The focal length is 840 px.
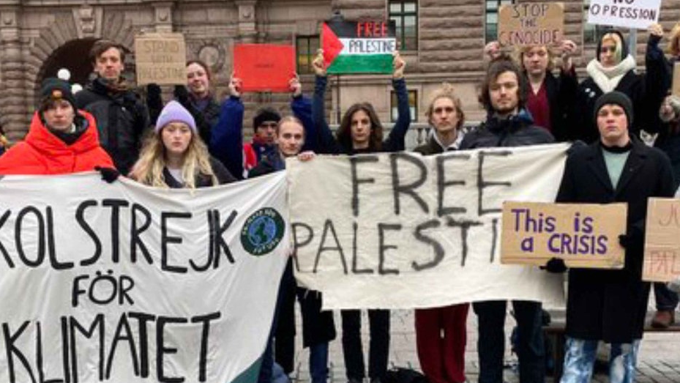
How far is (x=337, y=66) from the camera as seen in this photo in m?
7.05

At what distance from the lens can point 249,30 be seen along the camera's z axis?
44512 millimetres

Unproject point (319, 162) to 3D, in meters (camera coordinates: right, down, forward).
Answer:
(-0.14, -0.20, 5.95)

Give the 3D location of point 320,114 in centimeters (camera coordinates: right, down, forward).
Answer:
(-14, -56, 627)

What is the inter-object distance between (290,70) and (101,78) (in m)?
1.66

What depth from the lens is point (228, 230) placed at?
19.1 feet

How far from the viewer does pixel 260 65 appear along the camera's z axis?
737 cm

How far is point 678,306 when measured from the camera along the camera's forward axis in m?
6.60

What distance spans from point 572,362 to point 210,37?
42.0m

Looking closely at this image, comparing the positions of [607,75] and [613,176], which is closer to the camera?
[613,176]

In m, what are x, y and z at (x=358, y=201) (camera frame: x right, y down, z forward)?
(0.13, 0.07, 5.93)

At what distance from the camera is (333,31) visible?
7201 millimetres

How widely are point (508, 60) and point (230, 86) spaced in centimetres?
222

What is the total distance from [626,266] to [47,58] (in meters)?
45.2

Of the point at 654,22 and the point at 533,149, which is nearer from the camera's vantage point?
the point at 533,149

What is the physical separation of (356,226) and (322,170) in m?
0.46

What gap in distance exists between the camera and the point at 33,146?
18.8 feet

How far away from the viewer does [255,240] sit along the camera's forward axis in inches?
231

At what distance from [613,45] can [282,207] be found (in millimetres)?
2668

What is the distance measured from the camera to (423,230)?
5.85 m
